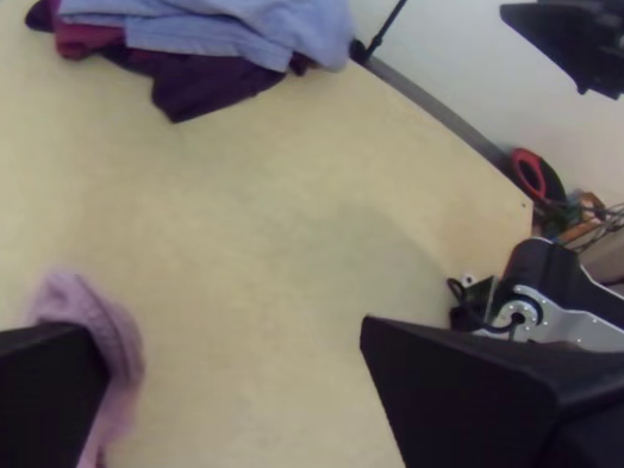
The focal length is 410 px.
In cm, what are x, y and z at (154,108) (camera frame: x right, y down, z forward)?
(-15.0, -12.2, 36.5)

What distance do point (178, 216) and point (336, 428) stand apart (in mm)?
221

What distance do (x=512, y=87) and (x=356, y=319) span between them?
1.660 m

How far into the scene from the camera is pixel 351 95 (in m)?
0.484

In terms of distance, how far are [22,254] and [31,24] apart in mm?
276

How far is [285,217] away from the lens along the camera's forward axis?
372mm

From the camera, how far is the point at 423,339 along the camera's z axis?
0.265 ft

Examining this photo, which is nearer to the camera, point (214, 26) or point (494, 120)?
point (214, 26)

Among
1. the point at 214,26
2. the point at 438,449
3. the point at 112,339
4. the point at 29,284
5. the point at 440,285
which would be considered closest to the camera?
the point at 438,449

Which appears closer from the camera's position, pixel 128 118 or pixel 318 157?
pixel 128 118

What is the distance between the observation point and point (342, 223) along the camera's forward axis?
0.396m

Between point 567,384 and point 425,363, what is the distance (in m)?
0.034

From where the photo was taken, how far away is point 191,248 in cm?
32.4

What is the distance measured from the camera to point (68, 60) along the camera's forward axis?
0.348 m

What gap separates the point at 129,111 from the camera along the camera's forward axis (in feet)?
1.155

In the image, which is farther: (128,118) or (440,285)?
(440,285)

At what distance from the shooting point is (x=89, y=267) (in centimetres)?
28.2

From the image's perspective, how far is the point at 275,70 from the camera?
1.345 feet

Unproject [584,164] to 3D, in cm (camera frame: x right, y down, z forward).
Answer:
(135.9, -31.7, 168.2)

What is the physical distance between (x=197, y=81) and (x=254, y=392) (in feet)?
0.950

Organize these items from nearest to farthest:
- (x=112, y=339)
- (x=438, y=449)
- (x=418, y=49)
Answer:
1. (x=438, y=449)
2. (x=112, y=339)
3. (x=418, y=49)

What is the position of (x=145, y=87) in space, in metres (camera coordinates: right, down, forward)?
(-0.164, -0.149, 0.371)

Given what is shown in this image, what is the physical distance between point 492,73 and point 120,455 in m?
1.848
